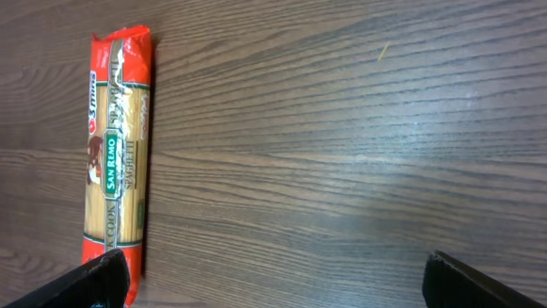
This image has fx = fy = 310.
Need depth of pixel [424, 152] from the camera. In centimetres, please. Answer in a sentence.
The distance between the lens and pixel [424, 152] is 24.4 cm.

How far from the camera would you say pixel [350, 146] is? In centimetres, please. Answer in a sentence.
The distance between the lens and pixel [350, 146] is 26.8 cm.

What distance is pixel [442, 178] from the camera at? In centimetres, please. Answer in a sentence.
Pixel [442, 178] has a depth from the camera of 23.9 cm.

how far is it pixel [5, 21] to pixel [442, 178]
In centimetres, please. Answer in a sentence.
A string stretched from pixel [5, 21] to pixel [442, 178] would measure 67.1 cm.

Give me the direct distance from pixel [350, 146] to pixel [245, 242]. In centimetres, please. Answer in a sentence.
Measured in 3D, the distance from pixel [350, 146] to pixel [245, 242] is 14.3 cm.

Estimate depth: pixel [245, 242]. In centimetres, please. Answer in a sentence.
As far as I can tell, pixel [245, 242] is 31.0 cm from the camera.

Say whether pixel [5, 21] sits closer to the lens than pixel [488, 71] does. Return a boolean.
False

